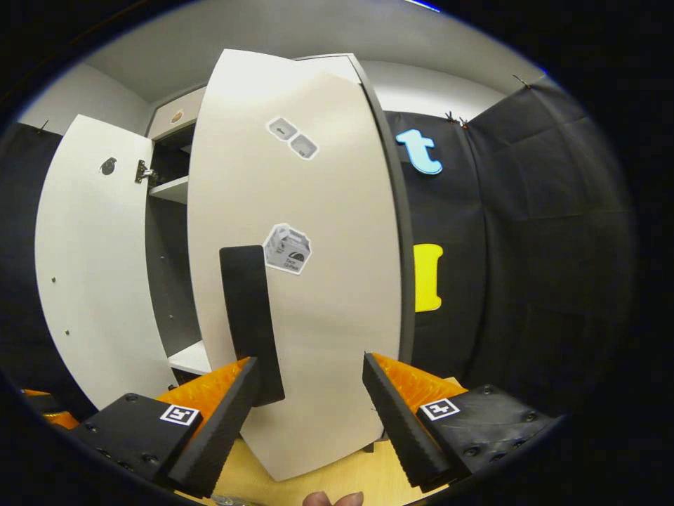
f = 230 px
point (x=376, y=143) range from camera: 0.300 m
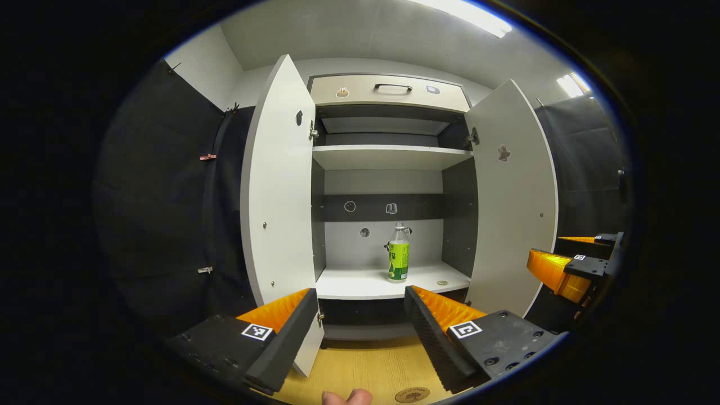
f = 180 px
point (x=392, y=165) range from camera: 0.636 m
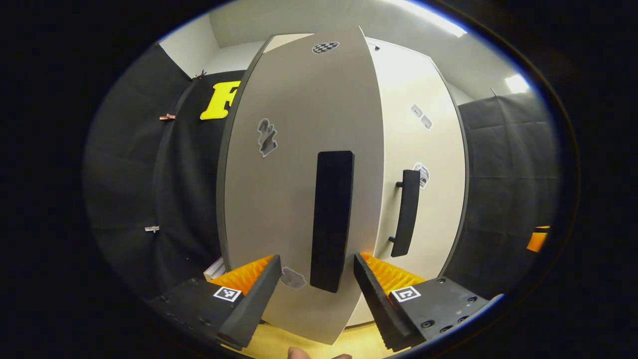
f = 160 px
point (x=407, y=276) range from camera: 0.086 m
